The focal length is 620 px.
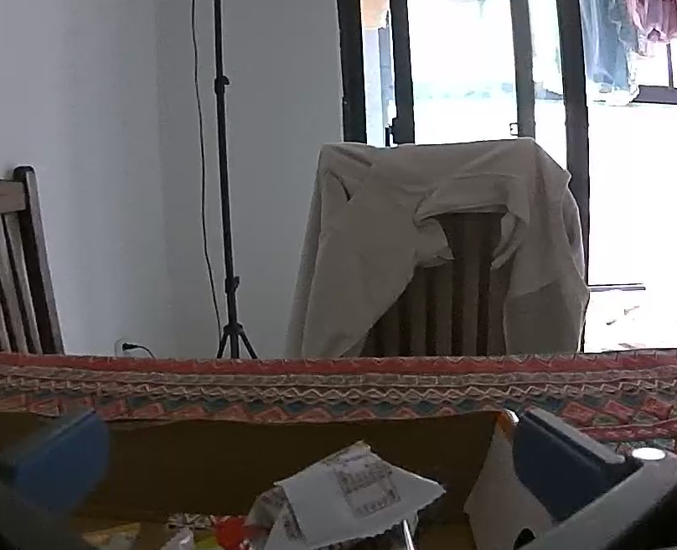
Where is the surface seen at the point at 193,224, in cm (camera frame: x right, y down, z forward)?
(-44.7, -15.7, 189.6)

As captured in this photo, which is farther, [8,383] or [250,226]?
[250,226]

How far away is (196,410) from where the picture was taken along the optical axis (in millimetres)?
512

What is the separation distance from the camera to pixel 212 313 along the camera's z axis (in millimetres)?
1932

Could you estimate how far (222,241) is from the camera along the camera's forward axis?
185.8 centimetres

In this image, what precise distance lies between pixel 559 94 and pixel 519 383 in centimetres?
163.6

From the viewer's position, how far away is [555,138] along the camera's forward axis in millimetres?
1958

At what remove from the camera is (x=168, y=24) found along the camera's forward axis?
1.810 metres

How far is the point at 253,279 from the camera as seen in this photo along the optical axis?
1.919 m

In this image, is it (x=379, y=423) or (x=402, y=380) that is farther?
(x=402, y=380)

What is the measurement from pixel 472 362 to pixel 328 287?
58.3 centimetres

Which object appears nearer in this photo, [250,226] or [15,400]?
[15,400]

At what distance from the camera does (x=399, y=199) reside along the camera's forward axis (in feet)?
3.743

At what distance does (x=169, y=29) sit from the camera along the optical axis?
71.38 inches

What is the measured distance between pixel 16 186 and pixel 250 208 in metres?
0.885

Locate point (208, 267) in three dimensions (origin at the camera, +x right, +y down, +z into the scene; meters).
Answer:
(-0.402, -0.024, 1.902)

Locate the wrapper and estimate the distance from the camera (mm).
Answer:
(354,492), 181 mm

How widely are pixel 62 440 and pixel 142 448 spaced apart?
24.4 centimetres
